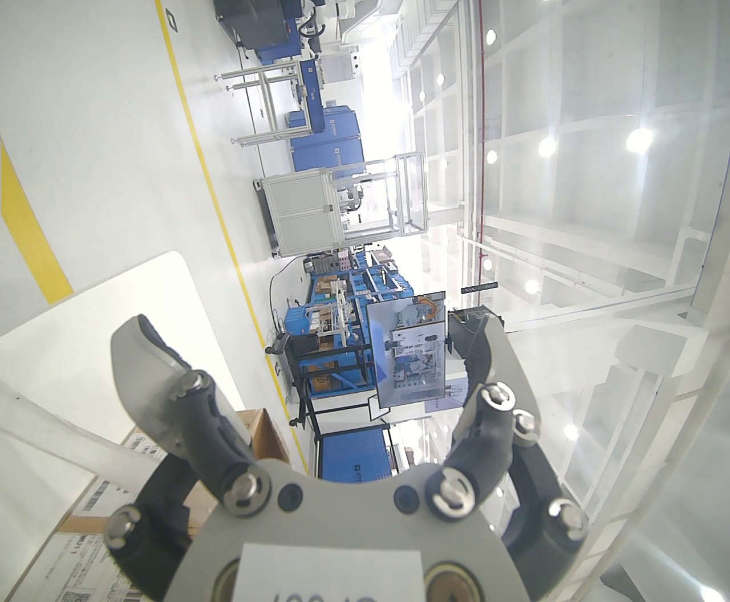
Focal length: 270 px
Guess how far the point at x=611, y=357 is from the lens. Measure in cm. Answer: 399
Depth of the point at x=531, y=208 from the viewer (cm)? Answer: 550
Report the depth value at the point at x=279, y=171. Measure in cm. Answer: 477
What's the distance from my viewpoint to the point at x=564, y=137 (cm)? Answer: 440
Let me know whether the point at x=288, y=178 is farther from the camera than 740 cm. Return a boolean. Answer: False
